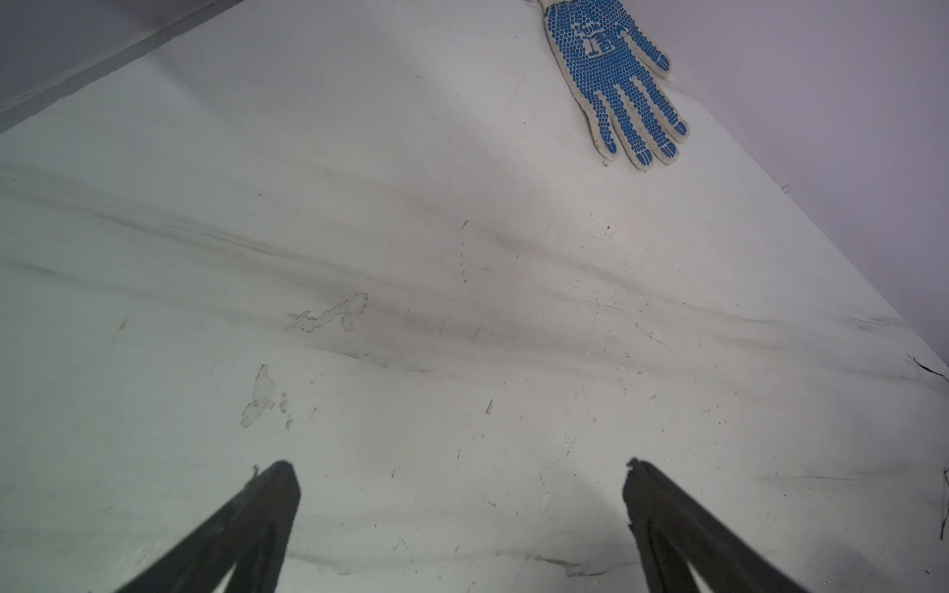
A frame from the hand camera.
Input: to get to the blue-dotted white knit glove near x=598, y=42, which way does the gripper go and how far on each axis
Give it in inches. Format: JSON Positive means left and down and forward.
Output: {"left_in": -5.1, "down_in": -5.7, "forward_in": 13.1}
